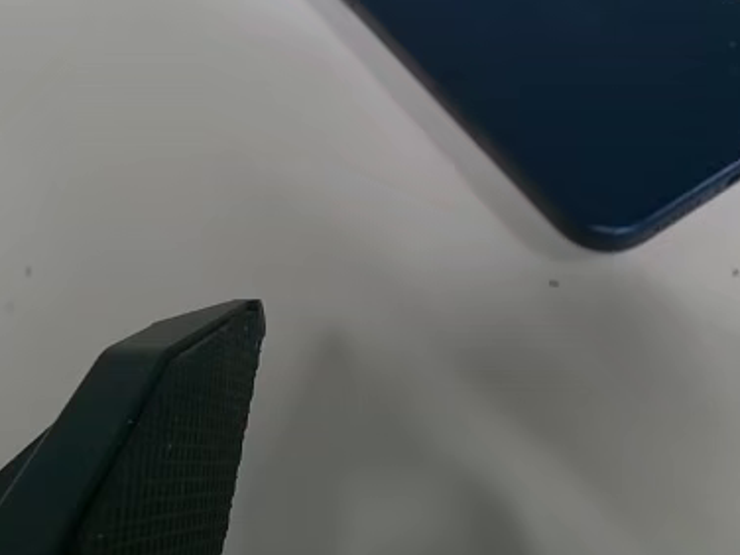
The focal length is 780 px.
From where this photo was taken, how far away is the spot at pixel [526, 142]? Round it.
16 centimetres

Would the spot at pixel [422, 28] be farther from the viewpoint than the spot at pixel [215, 534]? Write 1 for yes and 0 for no.
1

What's the z-distance of the spot at pixel [555, 508] from the camera? Round it.
12 centimetres

Measure the straight-line distance from the spot at pixel [422, 28] to the spot at pixel [555, 508]. Round it.
11 centimetres

Looking at this photo, what's the depth of the spot at pixel [567, 459]? Round it.
13 centimetres

So how far away from us is the spot at pixel [109, 359] in this picture? Round it.
8 centimetres

In this image, is the spot at pixel [457, 65] over 40 centimetres away from the camera? Write 1 for yes and 0 for no.
0

